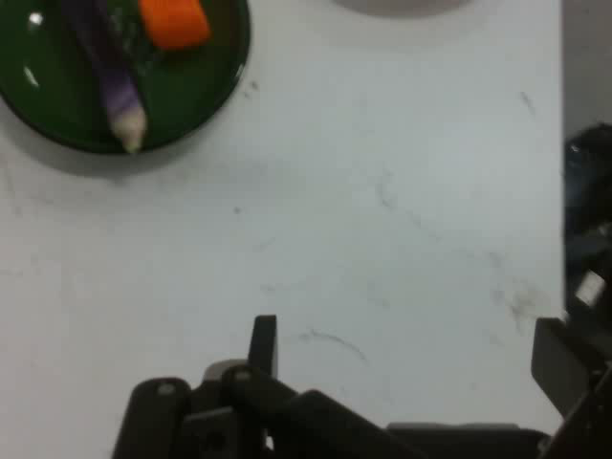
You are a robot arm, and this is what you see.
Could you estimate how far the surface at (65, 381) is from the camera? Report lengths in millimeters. 454mm
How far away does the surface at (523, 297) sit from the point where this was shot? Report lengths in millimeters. 483mm
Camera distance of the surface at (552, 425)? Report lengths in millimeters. 462mm
